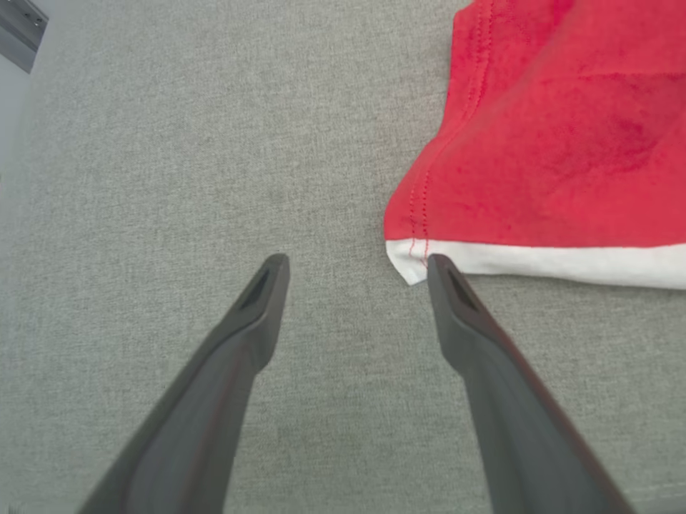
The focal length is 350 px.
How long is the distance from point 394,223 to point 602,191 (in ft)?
0.271

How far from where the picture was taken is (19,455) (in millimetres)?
176

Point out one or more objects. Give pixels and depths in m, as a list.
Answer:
- white hem (401, 260): 0.146 m
- red shorts (605, 129): 0.127 m

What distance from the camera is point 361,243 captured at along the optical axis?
160 mm

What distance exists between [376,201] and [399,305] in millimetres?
49

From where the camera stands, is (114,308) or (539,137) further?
(114,308)

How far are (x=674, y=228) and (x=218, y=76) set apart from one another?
22.9 cm

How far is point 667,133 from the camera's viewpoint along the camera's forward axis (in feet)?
0.432

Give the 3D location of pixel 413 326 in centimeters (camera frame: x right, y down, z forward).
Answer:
(3.0, 3.0, 15.1)

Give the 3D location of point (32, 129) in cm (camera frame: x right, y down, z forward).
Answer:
(-20.4, -8.4, 22.1)

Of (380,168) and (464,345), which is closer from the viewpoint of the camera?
(464,345)

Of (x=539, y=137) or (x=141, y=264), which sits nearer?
(x=539, y=137)

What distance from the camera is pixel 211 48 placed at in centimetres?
20.2

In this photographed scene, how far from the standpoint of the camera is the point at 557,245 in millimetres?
133

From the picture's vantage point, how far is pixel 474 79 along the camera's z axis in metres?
0.158

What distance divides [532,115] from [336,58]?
0.106 m

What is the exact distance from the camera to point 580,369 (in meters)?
0.141

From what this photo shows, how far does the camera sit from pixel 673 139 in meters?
0.132
